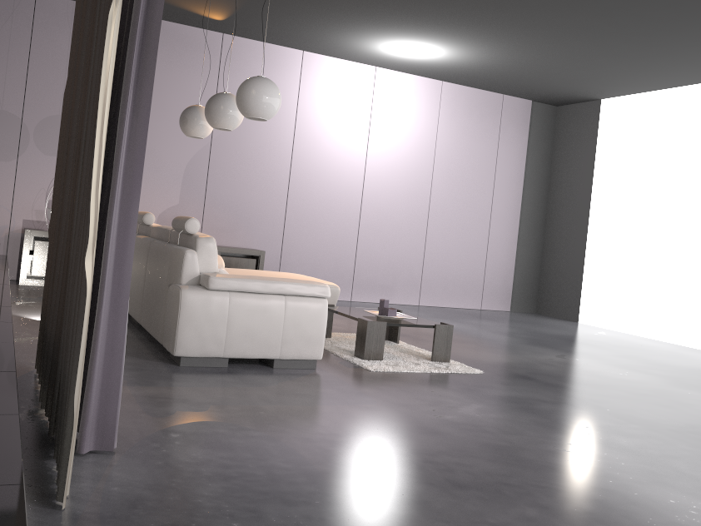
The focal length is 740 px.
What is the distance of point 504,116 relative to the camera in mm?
10142

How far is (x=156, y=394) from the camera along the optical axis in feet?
11.6

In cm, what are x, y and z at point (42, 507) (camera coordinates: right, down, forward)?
(-87, 69, 213)

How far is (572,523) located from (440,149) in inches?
302

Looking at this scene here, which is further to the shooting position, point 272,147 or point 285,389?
point 272,147

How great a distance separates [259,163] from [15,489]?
7.43 metres

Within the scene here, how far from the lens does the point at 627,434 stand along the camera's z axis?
3782mm

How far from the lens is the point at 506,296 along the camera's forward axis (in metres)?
10.4

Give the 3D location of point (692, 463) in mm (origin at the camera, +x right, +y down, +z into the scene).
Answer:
(1538, 899, 3375)

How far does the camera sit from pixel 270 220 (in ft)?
28.9

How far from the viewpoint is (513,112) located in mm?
10205

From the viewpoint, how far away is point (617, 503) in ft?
8.90

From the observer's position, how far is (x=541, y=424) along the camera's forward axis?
12.5 ft

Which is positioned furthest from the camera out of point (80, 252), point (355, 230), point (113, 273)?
point (355, 230)

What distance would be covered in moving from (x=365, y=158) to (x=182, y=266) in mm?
5236

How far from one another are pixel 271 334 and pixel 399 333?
1.82 metres

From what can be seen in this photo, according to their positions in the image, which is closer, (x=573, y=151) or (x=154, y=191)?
(x=154, y=191)

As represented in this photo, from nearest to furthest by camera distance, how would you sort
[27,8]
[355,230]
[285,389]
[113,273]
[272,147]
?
[113,273] → [285,389] → [27,8] → [272,147] → [355,230]

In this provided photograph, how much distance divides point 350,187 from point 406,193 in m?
0.82

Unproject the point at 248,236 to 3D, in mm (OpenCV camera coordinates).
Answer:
(-1207, -312, 8723)

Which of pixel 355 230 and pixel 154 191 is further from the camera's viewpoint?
pixel 355 230

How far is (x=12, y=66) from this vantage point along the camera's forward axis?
7.48 meters

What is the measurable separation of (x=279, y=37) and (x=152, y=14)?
19.7ft
